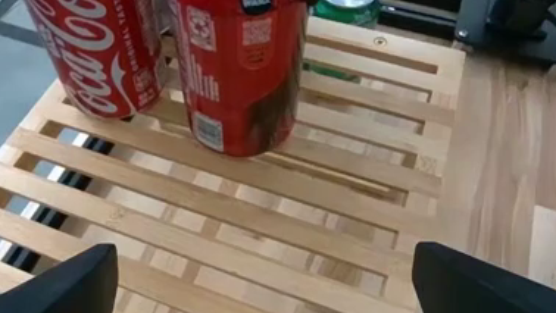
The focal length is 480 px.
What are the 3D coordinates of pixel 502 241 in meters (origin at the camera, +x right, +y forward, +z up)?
(0.202, 0.451, -0.078)

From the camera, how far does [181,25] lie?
22.4cm

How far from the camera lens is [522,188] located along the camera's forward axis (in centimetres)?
48.8

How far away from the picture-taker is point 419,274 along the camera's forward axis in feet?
0.35

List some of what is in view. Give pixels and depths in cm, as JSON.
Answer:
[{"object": "Coca-Cola can", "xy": [84, 11], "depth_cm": 23.4}]

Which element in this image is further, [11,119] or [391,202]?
[11,119]

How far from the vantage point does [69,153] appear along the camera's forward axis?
28.8cm

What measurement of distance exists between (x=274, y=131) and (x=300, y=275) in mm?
86

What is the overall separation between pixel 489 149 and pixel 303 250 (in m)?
0.32

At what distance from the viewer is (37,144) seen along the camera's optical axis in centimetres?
28.9

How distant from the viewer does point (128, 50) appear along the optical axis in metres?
0.27

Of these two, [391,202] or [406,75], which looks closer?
[391,202]

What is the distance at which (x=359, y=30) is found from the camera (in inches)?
14.22

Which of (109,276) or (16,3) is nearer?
(109,276)

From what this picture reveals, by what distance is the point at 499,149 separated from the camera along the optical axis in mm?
517

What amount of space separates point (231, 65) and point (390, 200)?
0.13m

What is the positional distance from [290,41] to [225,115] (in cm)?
5.5

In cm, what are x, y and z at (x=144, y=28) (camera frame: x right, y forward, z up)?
(-7.6, 26.7, 7.2)
